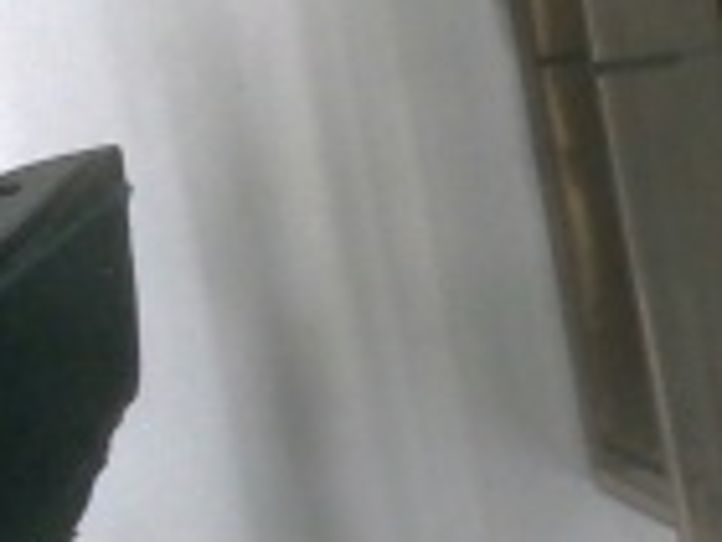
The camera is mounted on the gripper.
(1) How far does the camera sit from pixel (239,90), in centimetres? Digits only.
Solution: 19.0
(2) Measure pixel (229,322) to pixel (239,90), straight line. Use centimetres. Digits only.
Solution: 3.9
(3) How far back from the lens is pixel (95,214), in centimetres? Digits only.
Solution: 8.7
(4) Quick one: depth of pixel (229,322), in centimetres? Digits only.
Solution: 19.4
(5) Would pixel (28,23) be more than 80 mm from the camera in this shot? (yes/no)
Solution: Yes
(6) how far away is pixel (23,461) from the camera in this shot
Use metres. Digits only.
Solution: 0.079
